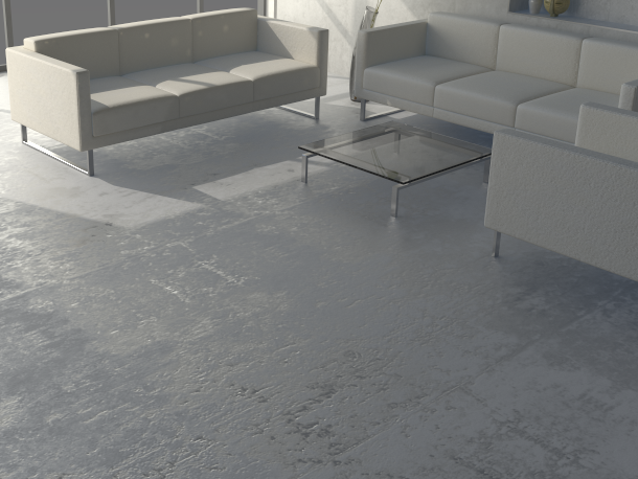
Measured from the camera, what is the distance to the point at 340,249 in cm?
422

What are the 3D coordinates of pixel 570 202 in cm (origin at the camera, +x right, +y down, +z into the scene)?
(99, -15, 378)

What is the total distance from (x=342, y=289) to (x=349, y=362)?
571mm

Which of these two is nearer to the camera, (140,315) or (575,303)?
(140,315)

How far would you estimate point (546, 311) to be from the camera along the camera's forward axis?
376 cm

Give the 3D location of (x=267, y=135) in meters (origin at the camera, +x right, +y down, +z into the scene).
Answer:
(-0.32, -0.65, 5.76)

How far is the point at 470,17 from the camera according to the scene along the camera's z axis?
6062mm

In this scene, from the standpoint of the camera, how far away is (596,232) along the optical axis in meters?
3.73

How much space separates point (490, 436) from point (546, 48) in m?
3.33

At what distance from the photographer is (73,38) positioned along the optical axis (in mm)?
5277

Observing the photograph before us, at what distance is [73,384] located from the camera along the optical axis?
311cm

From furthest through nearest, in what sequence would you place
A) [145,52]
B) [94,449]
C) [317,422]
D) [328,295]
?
1. [145,52]
2. [328,295]
3. [317,422]
4. [94,449]

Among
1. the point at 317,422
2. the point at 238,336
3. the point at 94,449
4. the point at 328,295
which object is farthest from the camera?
the point at 328,295

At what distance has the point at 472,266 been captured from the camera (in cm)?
411

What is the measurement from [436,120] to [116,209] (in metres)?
2.49

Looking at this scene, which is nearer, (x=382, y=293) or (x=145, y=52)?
(x=382, y=293)

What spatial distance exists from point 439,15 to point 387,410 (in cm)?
375

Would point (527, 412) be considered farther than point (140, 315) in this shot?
No

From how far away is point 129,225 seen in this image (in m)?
4.38

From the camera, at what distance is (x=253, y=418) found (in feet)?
9.82

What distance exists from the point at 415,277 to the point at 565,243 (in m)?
0.62

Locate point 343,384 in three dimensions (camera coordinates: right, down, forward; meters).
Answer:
(0.08, 0.49, 3.20)

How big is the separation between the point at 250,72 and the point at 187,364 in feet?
9.32
